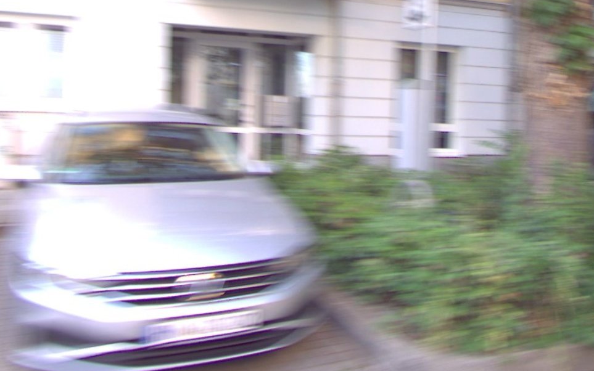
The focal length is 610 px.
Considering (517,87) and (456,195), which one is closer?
(517,87)

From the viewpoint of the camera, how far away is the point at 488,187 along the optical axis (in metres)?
6.49

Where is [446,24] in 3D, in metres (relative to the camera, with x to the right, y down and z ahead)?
(2.72, -2.82, 10.90)

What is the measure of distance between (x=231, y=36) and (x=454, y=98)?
14.2ft

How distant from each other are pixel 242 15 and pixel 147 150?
442 cm

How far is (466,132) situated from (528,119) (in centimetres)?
688

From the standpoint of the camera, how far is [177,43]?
12101 mm

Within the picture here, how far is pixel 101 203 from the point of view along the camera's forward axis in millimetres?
3709

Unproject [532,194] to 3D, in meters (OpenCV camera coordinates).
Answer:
(1.77, 0.06, 4.63)

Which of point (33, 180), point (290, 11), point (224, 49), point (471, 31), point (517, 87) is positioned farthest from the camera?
point (224, 49)

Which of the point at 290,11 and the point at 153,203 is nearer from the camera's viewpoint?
the point at 153,203

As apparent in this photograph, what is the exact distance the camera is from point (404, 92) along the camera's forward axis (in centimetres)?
799

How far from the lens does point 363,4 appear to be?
1024cm

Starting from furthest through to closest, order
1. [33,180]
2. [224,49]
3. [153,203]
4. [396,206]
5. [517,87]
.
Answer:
1. [224,49]
2. [396,206]
3. [517,87]
4. [33,180]
5. [153,203]

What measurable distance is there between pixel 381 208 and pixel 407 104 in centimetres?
285

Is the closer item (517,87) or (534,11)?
(534,11)

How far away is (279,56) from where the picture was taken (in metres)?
12.4

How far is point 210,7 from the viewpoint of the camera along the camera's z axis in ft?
30.5

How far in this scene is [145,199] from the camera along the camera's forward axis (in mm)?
3763

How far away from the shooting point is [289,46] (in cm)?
1171

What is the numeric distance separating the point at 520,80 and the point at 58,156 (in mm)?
3848

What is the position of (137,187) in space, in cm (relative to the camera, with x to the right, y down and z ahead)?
(-103, 1, 394)

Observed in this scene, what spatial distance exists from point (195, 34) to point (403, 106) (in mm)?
4451
